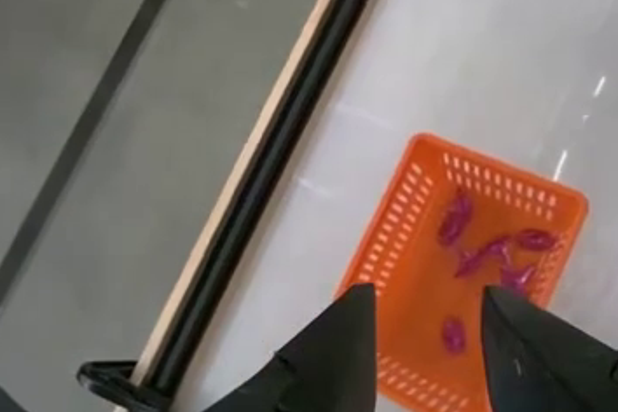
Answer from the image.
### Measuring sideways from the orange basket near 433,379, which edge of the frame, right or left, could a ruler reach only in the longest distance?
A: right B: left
B

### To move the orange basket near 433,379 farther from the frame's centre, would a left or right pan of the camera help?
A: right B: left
B

